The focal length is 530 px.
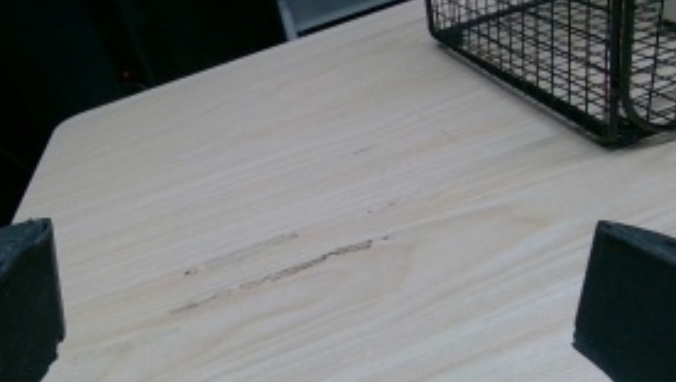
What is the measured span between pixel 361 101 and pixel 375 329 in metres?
0.205

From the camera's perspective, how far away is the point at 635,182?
0.238 metres

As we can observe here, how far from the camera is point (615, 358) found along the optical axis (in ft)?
0.254

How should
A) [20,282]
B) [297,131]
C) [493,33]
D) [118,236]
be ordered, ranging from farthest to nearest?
[493,33]
[297,131]
[118,236]
[20,282]

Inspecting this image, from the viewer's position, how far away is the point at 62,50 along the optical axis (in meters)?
1.162

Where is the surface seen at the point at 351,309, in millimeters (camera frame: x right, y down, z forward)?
(5, 47, 211)

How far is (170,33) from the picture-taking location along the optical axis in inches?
65.01

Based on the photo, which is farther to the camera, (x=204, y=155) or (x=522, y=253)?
(x=204, y=155)

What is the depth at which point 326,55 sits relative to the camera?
1.537 feet

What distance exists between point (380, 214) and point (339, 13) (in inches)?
57.87

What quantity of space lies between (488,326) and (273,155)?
0.187m

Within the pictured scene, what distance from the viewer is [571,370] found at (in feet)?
0.559

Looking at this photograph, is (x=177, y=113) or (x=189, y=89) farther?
(x=189, y=89)

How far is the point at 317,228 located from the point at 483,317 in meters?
0.095

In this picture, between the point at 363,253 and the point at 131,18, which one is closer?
the point at 363,253

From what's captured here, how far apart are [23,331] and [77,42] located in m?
1.292

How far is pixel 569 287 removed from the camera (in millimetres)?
198

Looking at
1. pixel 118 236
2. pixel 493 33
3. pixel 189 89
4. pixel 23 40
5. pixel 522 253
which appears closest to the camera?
pixel 522 253

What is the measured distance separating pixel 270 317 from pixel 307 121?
17.9 cm

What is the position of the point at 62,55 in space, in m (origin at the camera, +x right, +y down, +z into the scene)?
(-0.638, -0.317, 1.166)

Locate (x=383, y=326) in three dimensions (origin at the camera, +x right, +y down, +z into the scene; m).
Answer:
(0.016, 0.051, 0.201)

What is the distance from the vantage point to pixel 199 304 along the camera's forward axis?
233 millimetres

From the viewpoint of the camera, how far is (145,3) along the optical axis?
4.458 ft
